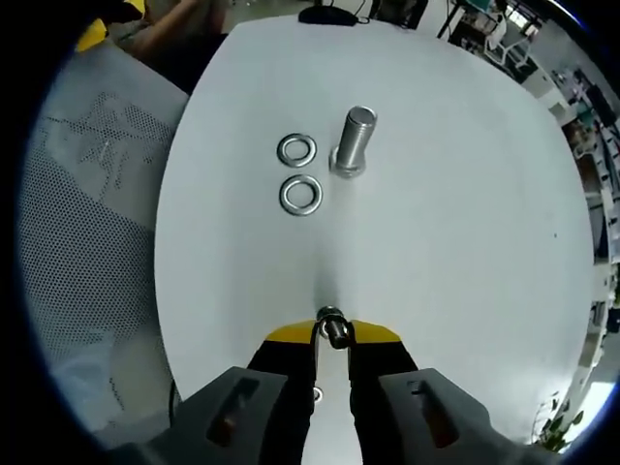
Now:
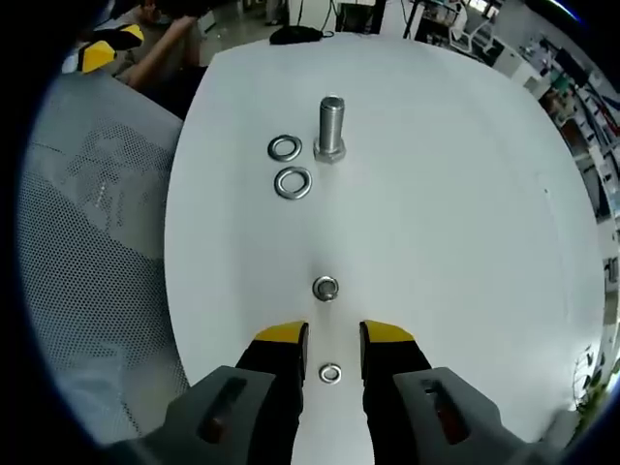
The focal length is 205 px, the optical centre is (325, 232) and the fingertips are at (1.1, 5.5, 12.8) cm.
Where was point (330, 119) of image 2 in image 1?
[357, 135]
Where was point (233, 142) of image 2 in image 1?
[239, 133]
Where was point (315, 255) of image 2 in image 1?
[319, 276]
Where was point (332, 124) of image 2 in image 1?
[357, 140]
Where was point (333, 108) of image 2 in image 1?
[363, 124]
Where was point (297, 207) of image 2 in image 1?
[303, 223]
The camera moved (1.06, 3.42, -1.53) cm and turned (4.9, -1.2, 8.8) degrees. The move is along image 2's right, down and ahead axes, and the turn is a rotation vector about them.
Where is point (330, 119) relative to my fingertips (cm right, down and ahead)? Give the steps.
In image 1: (357, 135)
Lens distortion: too large to triangulate
Estimated depth ≈ 15.3 cm
Right of the camera ≈ 0.4 cm
Down from the camera ≈ -9.5 cm
From the fingertips = (right, down, depth) - fingertips = (0.4, -9.5, 15.3) - (1.1, 5.5, 12.8) = (-0.7, -15.0, 2.5) cm
If I closed now, would that point be between the fingertips? no
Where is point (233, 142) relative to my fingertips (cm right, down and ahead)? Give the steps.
In image 1: (239, 133)
Lens distortion: too large to triangulate
Estimated depth ≈ 20.9 cm
Right of the camera ≈ -10.8 cm
Down from the camera ≈ -10.6 cm
From the fingertips = (right, down, depth) - fingertips = (-10.8, -10.6, 20.9) - (1.1, 5.5, 12.8) = (-11.9, -16.1, 8.1) cm
If I closed now, would that point be between the fingertips? no
